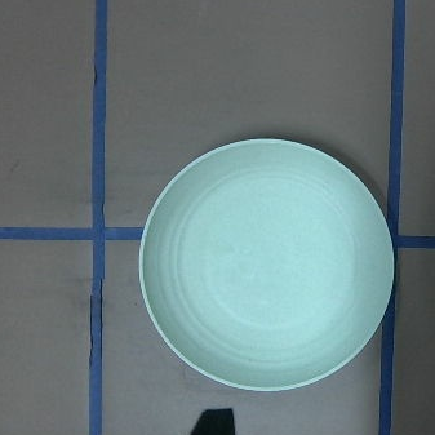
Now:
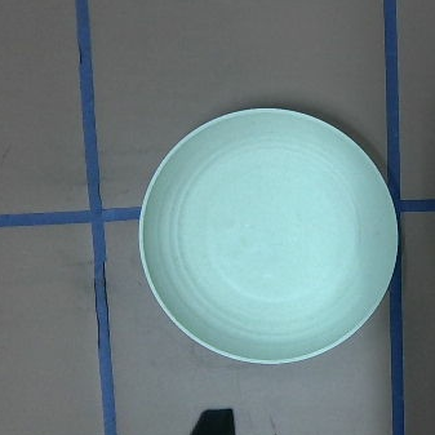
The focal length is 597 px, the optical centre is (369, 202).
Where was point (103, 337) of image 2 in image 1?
[95, 355]
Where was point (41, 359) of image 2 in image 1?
[32, 373]
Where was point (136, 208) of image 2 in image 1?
[138, 229]
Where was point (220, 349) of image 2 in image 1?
[211, 373]
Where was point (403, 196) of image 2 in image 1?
[401, 232]
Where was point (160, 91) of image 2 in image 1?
[171, 115]
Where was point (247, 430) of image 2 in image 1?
out of view
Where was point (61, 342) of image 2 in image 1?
[52, 358]
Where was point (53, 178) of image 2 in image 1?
[59, 194]
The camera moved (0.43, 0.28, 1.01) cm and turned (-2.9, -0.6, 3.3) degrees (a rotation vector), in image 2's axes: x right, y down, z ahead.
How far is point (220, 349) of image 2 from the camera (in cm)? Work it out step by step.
Match in image 1: (211, 373)
Lens distortion: small
With the camera's turn undone = (211, 373) rotated by (2.9, 0.6, -3.3) degrees = (229, 349)
Disparity in x = 229 - 220 = 9 px, too small to triangulate
Depth ≈ 47.7 cm
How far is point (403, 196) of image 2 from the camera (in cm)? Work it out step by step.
Match in image 1: (401, 232)
Lens distortion: small
With the camera's turn undone = (401, 232) rotated by (2.9, 0.6, -3.3) degrees = (408, 200)
Disparity in x = 408 - 403 = 5 px, too small to triangulate
Depth ≈ 48.9 cm
